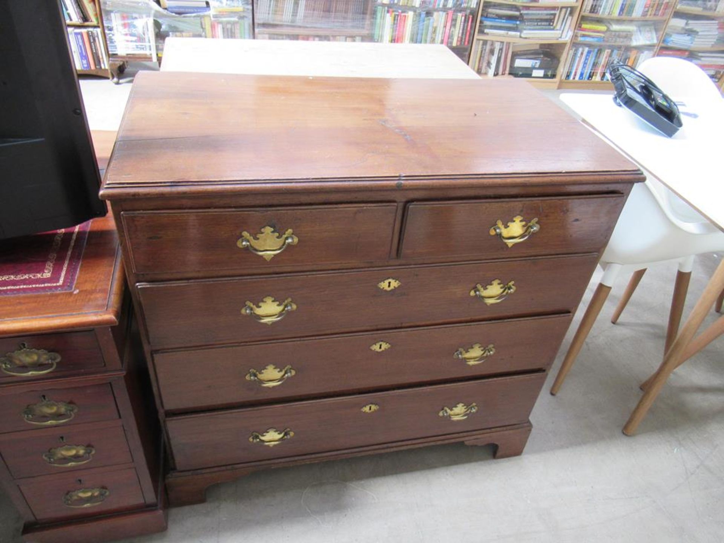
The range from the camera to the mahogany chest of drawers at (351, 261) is 4.4 ft.
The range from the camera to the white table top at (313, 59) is 6.2 ft.
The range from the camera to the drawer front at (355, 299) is 4.6 ft.
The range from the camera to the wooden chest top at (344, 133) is 4.5 ft.
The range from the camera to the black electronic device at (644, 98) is 6.2 ft.
